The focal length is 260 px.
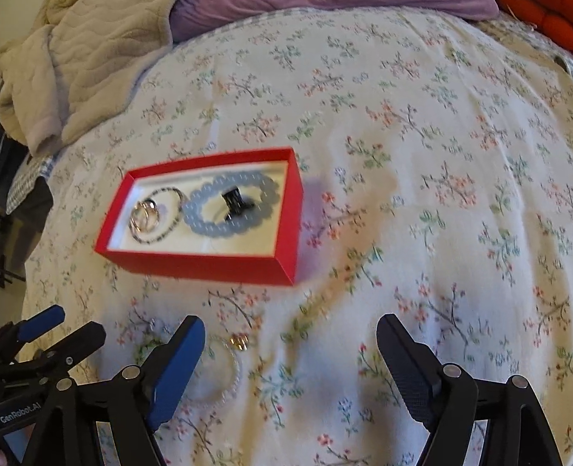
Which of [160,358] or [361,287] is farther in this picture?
[361,287]

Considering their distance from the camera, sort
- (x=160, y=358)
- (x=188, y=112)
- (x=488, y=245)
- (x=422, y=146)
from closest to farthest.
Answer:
(x=160, y=358) → (x=488, y=245) → (x=422, y=146) → (x=188, y=112)

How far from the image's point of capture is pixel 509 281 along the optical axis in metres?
0.153

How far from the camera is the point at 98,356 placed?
206 mm

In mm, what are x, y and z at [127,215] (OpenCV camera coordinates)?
(-159, -20, 228)

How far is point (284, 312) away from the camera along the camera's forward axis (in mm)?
192

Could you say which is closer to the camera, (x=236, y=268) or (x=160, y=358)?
(x=160, y=358)

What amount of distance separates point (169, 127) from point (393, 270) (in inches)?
13.75

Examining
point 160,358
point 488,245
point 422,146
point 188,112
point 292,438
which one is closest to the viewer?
point 160,358

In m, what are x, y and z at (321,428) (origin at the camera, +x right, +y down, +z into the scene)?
(0.024, 0.136, 0.145)

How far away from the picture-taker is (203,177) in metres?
0.222

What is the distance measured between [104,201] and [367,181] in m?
0.342

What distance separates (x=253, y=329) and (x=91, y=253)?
0.820 ft

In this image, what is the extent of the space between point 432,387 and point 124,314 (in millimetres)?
267

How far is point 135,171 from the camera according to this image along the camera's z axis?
0.234 m

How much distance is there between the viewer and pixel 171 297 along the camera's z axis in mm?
218

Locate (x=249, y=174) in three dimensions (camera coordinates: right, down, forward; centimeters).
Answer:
(-3.0, -4.8, 20.8)

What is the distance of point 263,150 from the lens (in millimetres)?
200

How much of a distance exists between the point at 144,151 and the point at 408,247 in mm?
349

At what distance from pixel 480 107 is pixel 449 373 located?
319 mm

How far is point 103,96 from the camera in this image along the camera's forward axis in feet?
1.336

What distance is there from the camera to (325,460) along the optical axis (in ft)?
0.431

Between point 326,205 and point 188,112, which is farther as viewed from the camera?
point 188,112
